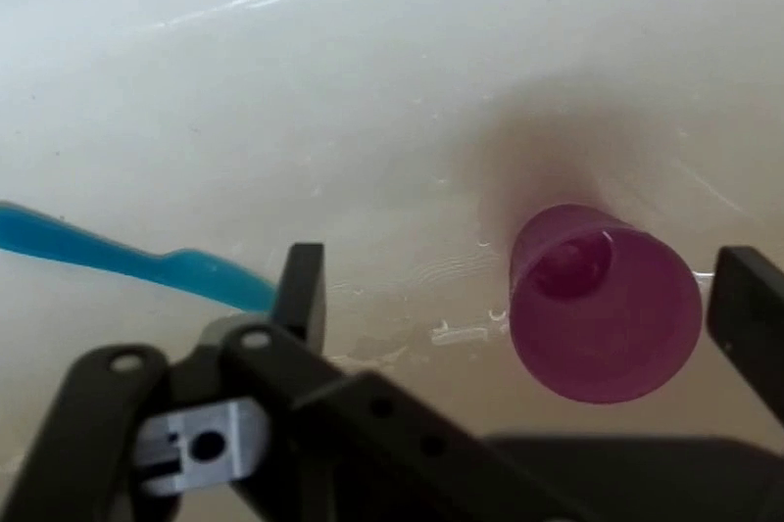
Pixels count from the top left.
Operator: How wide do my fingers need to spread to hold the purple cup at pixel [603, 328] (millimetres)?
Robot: approx. 85 millimetres
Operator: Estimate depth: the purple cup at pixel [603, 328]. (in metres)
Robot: approx. 0.342 metres
